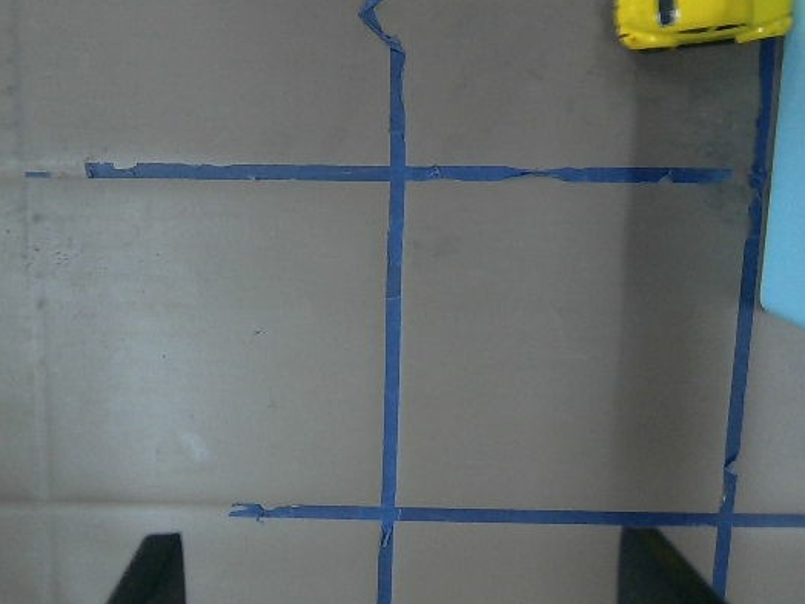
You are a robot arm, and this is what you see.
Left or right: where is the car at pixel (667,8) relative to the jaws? right
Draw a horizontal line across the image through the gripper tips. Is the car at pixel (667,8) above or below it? above
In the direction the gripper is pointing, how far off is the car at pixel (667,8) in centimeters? 28 cm
